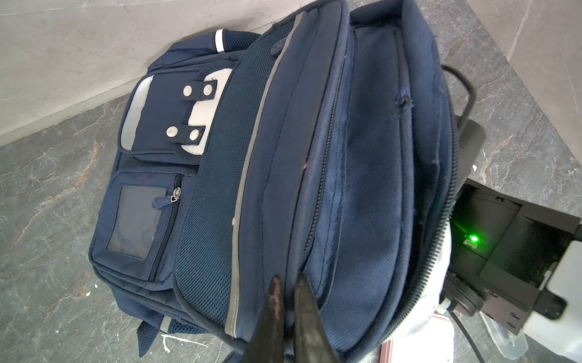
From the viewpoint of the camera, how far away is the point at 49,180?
1.067ft

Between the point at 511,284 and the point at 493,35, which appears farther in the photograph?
the point at 493,35

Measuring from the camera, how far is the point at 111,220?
0.892 ft

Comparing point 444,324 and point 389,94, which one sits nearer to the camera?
point 389,94

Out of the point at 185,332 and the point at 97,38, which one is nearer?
the point at 185,332

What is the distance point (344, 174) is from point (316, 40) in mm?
79

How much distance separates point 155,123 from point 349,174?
0.294 m

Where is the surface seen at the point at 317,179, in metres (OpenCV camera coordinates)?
(0.012, 0.003, 0.090)

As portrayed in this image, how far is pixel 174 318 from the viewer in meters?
0.220

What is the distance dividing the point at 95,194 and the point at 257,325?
395mm

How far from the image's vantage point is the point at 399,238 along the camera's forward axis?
0.276 ft

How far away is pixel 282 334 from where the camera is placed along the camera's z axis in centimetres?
7.1

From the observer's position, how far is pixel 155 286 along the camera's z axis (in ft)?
0.727

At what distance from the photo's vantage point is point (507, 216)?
0.427ft

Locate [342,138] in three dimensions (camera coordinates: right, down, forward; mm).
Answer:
(26, -17, 103)

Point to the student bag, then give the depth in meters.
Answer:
(346, 188), 0.099 meters

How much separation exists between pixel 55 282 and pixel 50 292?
0.013 m

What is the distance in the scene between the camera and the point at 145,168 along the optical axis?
0.272m
